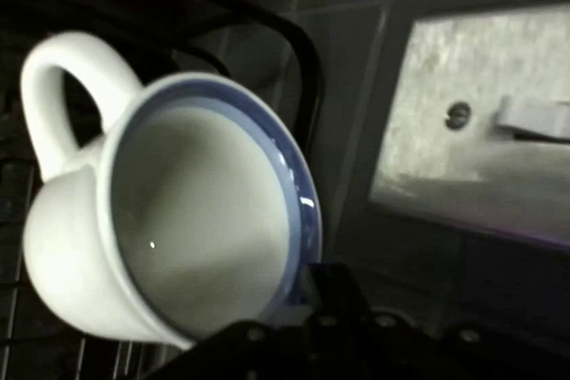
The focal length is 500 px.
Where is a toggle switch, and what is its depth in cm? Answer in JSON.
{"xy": [560, 124], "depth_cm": 13.1}
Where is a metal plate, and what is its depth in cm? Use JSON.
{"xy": [537, 180], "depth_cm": 13.8}
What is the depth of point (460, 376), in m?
0.10
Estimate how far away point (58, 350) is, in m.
0.24
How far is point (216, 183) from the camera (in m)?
0.19
